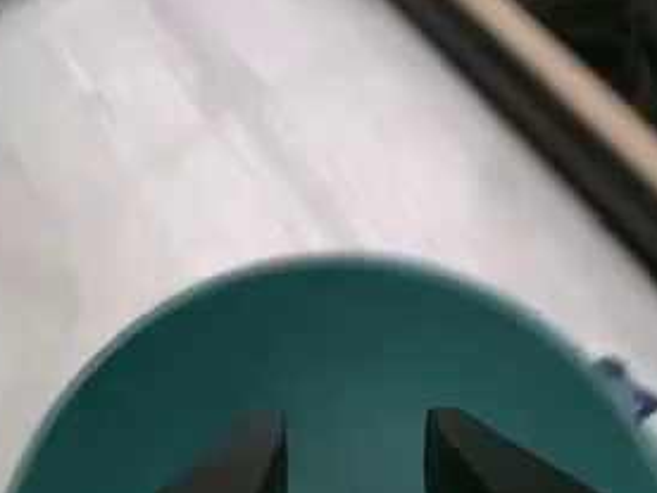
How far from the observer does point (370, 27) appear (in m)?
0.40

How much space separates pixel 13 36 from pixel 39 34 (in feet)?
0.06

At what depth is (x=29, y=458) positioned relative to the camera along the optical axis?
0.560 ft

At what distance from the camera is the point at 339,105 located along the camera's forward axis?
374 mm

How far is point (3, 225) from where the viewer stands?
1.222 feet

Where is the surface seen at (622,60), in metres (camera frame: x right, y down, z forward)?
(0.245, -0.154, 0.678)

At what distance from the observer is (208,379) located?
194 mm

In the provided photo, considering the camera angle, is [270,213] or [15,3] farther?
[15,3]

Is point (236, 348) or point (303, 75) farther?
point (303, 75)

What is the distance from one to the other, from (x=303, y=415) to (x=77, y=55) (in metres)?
0.31

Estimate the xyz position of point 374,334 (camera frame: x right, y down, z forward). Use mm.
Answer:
(11, 22, 190)

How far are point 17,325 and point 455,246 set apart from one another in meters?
0.20

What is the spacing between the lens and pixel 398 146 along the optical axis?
0.35m

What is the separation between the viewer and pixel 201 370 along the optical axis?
19.2 centimetres

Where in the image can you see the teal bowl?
(339,425)

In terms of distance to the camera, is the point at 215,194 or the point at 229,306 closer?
the point at 229,306

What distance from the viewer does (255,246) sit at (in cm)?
33.6

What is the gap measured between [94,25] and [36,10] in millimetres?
47
